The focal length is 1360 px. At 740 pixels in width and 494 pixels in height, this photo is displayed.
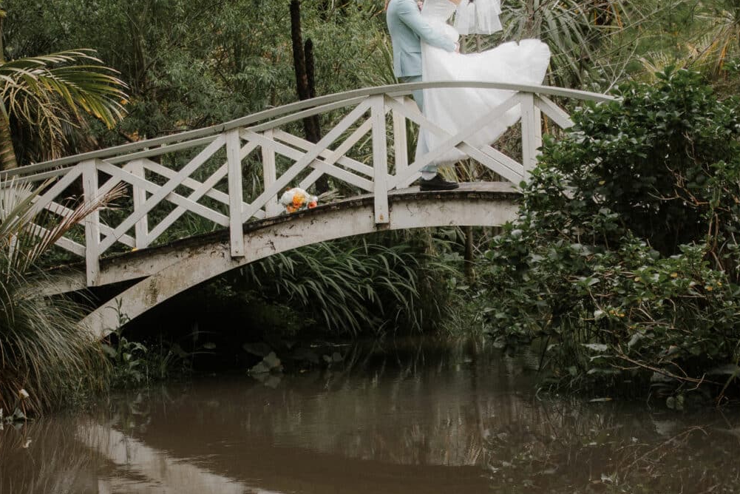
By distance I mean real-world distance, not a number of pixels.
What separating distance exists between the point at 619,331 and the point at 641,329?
0.88ft

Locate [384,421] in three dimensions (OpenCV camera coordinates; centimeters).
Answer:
(10, 125, 975)

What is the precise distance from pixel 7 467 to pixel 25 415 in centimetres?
193

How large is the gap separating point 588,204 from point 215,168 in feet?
18.6

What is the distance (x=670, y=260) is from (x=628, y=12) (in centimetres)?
952

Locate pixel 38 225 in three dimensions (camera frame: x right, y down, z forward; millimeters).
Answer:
(-2922, -190, 12080)

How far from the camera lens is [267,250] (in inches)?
477

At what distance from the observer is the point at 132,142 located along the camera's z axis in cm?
1375

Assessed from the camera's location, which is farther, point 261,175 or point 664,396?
point 261,175

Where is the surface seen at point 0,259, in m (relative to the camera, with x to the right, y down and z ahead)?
(-2.80, 0.09, 10.40)

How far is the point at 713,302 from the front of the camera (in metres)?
9.34

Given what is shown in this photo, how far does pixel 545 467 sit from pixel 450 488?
653 mm

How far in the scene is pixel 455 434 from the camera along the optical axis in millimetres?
9058

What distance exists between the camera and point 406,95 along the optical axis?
39.6 feet

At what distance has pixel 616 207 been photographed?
1035 centimetres

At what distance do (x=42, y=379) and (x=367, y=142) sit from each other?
7.85 meters

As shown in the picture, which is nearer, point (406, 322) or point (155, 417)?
point (155, 417)

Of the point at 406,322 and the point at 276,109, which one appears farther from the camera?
the point at 406,322

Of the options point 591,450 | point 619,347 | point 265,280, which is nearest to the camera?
point 591,450

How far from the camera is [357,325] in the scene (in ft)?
50.6

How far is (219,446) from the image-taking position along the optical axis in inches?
353

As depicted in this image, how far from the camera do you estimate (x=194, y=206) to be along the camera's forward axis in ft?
38.7

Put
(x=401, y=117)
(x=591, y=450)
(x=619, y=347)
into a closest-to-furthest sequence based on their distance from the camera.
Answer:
1. (x=591, y=450)
2. (x=619, y=347)
3. (x=401, y=117)
